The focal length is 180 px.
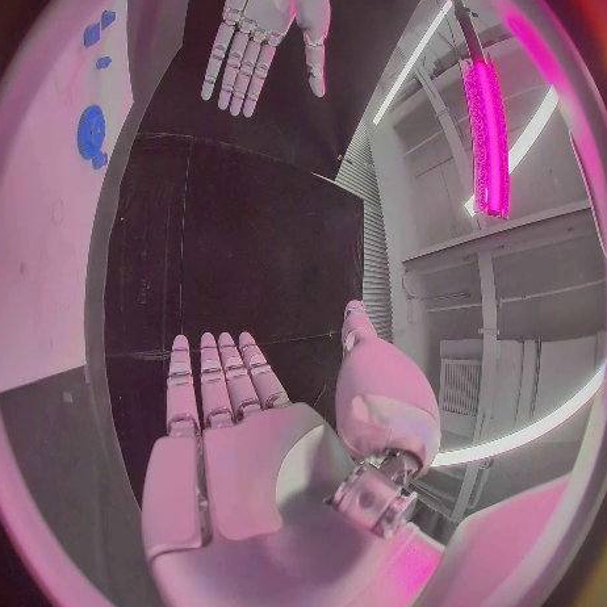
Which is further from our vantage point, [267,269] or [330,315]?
[330,315]

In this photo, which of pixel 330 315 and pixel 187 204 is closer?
pixel 187 204

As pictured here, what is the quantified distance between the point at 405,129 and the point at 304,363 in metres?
2.818

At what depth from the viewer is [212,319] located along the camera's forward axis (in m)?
0.754

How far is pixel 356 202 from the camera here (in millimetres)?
1194

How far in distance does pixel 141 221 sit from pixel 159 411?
2.323 ft

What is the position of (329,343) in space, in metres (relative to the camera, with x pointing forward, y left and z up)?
(1.098, -0.160, -0.200)

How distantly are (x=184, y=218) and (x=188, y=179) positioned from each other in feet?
0.514

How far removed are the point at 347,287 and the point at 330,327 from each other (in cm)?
24.9

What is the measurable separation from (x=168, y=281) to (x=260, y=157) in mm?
682

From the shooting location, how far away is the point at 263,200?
2.760 feet

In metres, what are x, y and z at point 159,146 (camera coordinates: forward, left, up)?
(0.518, 0.642, 0.573)

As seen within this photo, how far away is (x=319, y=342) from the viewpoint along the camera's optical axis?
3.478ft

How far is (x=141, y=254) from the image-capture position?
0.560m

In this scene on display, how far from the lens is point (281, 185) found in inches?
35.09

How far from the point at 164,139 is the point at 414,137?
280.5cm

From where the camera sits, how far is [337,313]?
1.124 m

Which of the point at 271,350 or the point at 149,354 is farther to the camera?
the point at 271,350

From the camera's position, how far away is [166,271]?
63.3 centimetres

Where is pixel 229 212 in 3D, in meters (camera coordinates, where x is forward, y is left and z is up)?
(0.756, 0.349, 0.347)

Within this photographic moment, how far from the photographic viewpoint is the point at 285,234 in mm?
918
